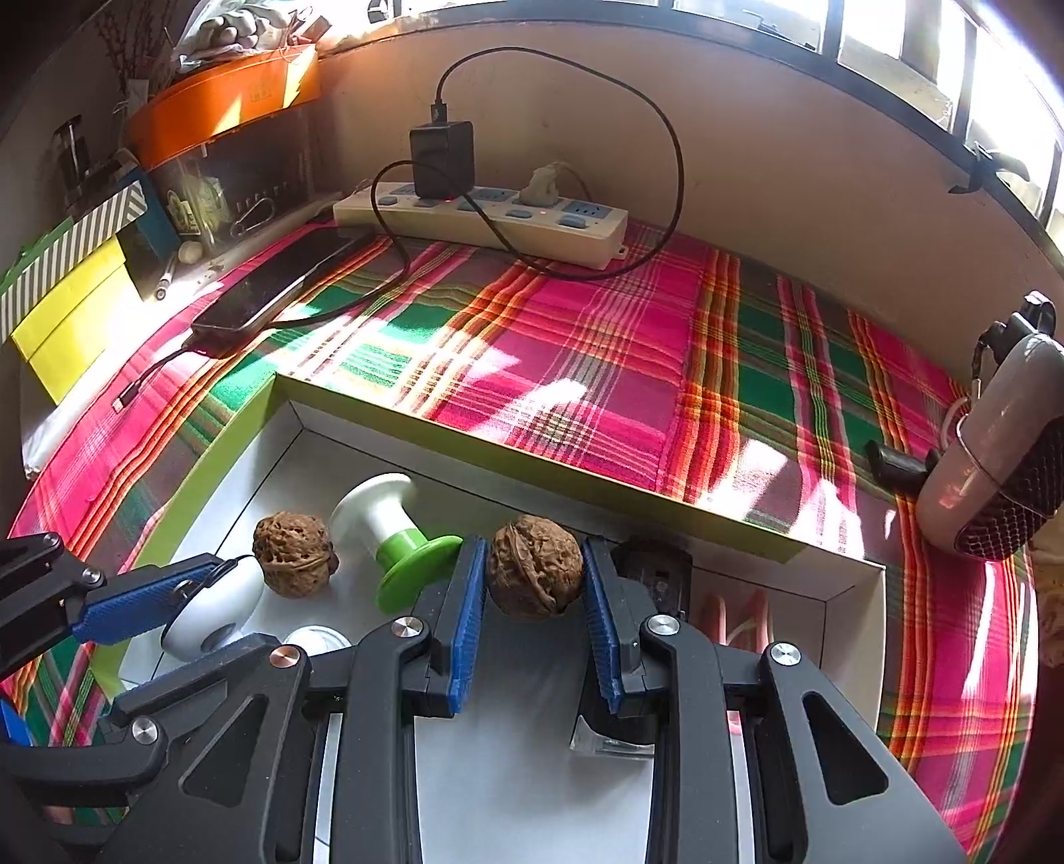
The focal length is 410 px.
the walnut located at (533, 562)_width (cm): 2.5
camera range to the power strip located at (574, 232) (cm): 24.8
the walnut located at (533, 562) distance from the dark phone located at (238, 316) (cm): 24.5
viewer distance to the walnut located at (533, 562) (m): 0.104
